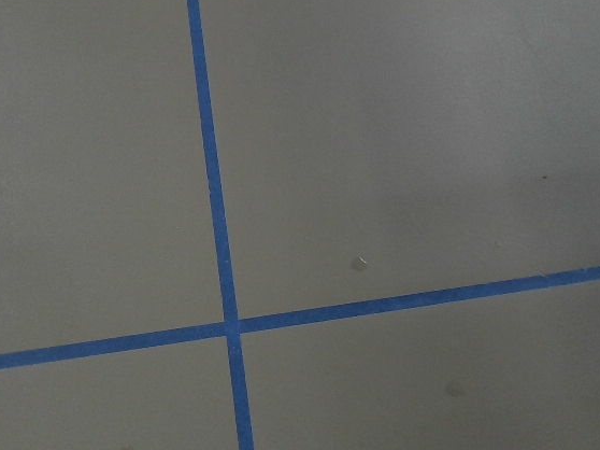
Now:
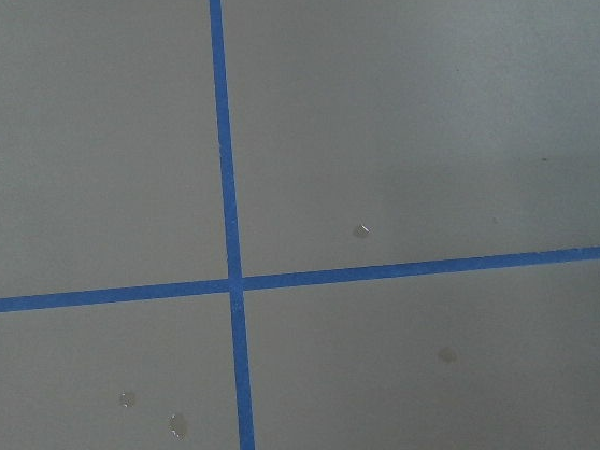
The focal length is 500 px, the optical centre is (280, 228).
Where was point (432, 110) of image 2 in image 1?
[426, 132]
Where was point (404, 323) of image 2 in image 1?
[409, 358]
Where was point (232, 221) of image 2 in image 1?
[225, 260]
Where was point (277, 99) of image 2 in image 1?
[266, 130]
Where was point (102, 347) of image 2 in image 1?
[98, 401]
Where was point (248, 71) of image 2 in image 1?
[234, 102]
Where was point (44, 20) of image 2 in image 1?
[21, 62]
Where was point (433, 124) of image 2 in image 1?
[428, 146]
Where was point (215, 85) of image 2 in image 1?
[201, 119]
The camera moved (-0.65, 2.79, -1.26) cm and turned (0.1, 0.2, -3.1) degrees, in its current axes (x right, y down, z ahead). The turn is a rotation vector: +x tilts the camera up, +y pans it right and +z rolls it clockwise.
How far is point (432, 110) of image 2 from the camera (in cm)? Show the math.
Match in image 1: (426, 132)
Lens distortion: small
Without the rotation = (426, 132) rotated by (-0.1, -0.2, 3.1) degrees = (429, 141)
Disparity in y = 141 − 110 = 31 px
Pixels from centre = 141 − 228 = -87 px
Depth = (focal length × move down − pixels from centre × move ahead) / disparity = (500 × 2.79 − (-87) × (-1.26)) / 31 = (1395 − 109.62) / 31 = 1285.38 / 31 = 41.5 cm
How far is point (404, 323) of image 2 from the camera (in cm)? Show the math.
Match in image 1: (409, 358)
Lens distortion: small
Without the rotation = (409, 358) rotated by (-0.1, -0.2, 3.1) degrees = (400, 366)
Disparity in y = 366 − 323 = 43 px
Pixels from centre = 366 − 228 = 138 px
Depth = (focal length × move down − pixels from centre × move ahead) / disparity = (500 × 2.79 − 138 × (-1.26)) / 43 = (1395 − (-173.88)) / 43 = 1568.88 / 43 = 36.5 cm
